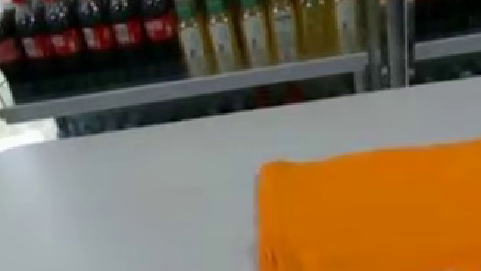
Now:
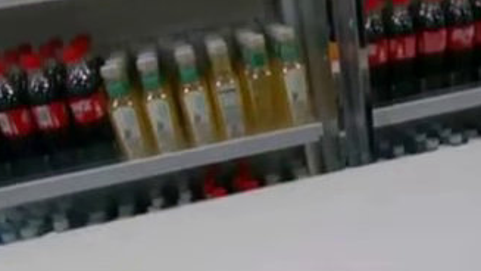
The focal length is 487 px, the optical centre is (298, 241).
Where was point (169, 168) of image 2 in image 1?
[227, 87]
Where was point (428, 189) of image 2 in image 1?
[428, 111]
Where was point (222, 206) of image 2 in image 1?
[263, 115]
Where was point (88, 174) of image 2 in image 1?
[158, 87]
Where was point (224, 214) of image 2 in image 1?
[263, 120]
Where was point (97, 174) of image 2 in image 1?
[165, 88]
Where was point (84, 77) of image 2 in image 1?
out of view
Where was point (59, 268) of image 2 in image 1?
[138, 151]
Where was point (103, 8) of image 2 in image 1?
out of view
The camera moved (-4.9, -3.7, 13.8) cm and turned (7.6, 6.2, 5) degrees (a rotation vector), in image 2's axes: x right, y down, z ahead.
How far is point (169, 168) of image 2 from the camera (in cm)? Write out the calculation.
Same point in image 1: (227, 87)
Lens distortion: small
Corrected for the turn = (227, 87) rotated by (-7.6, -6.2, -5) degrees = (165, 162)
Parallax in y = 162 − 168 = -6 px, too small to triangulate
Estimated depth ≈ 102.7 cm
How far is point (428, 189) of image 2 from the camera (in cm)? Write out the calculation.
Same point in image 1: (428, 111)
Lens distortion: small
Corrected for the turn = (428, 111) rotated by (-7.6, -6.2, -5) degrees = (362, 172)
Parallax in x = 362 − 428 = -66 px
Pixels from centre = 362 − 298 = 64 px
Depth = (focal length × move right − pixels from centre × move ahead) / parallax = (487 × (-4.9) − 64 × 13.8) / (-66) = (-2386.3 − 883.2) / (-66) = -3269.5 / (-66) = 49.5 cm
